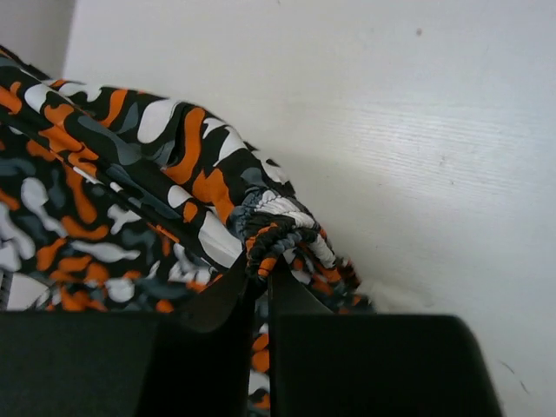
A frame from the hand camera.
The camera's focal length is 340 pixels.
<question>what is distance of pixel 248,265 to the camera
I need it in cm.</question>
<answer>12</answer>
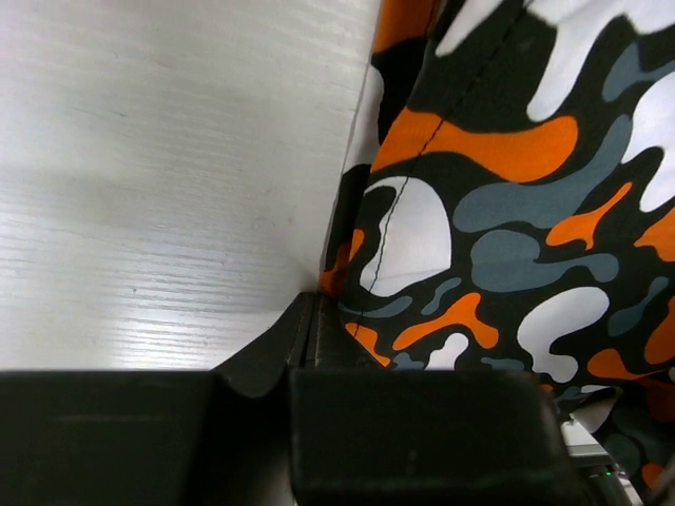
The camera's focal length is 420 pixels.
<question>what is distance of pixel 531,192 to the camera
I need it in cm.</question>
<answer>12</answer>
